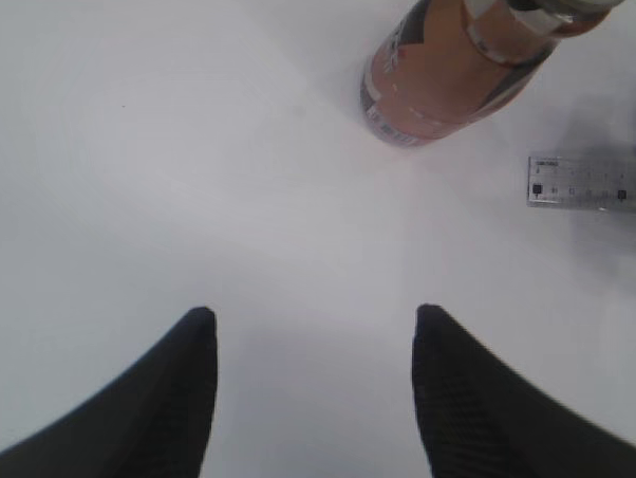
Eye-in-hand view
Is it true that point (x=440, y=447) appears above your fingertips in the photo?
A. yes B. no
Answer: B. no
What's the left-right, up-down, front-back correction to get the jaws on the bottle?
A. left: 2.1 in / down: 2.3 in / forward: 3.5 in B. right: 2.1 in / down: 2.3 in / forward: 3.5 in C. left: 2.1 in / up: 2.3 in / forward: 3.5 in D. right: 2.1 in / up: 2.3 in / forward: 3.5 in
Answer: D. right: 2.1 in / up: 2.3 in / forward: 3.5 in
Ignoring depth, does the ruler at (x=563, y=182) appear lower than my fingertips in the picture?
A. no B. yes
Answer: A. no
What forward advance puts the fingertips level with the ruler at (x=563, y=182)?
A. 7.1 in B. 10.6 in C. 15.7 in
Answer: A. 7.1 in
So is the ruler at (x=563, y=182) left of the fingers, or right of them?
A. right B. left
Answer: A. right
